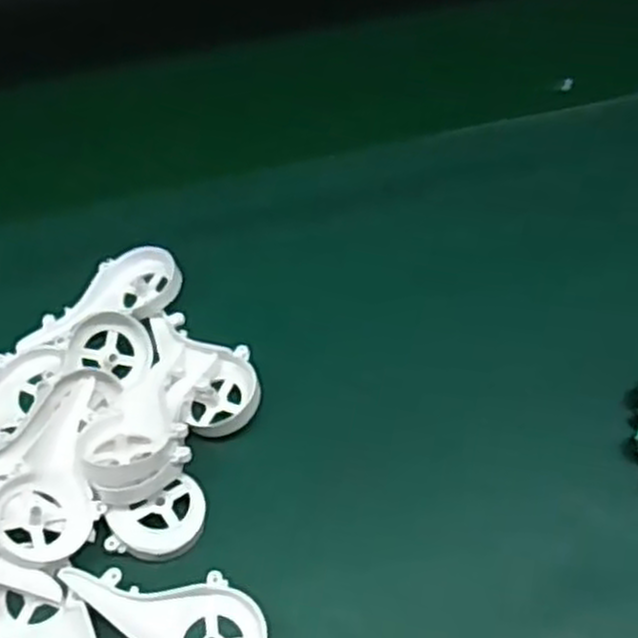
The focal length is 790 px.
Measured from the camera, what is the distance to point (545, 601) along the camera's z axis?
0.36 meters

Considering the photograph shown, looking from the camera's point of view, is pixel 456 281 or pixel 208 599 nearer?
pixel 208 599

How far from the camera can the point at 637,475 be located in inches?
15.56

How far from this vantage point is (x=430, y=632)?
35.3 cm

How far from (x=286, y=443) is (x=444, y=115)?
275 mm

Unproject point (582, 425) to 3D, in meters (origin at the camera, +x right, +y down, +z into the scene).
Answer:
(0.138, 0.057, 0.413)

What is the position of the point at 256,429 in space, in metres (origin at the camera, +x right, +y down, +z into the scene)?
(-0.032, 0.058, 0.402)

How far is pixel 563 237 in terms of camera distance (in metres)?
0.50

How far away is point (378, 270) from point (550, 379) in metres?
0.12

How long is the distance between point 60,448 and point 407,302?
0.686 feet

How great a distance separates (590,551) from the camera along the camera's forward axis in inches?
14.72

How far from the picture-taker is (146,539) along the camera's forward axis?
36.2 centimetres

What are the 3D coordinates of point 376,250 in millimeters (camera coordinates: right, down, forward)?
(35, -40, 488)

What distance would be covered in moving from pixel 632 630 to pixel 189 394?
9.49 inches

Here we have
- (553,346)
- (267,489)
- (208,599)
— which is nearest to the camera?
(208,599)

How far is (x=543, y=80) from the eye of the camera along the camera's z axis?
594 millimetres

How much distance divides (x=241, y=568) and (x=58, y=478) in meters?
0.10

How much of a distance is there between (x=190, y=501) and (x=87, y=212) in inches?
8.62

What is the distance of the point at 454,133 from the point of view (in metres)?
0.54

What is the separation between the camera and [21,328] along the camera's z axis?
17.27 inches

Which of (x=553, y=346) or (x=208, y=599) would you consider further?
(x=553, y=346)

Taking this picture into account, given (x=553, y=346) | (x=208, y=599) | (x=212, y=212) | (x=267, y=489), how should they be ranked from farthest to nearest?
1. (x=212, y=212)
2. (x=553, y=346)
3. (x=267, y=489)
4. (x=208, y=599)

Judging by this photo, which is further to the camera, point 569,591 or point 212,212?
point 212,212
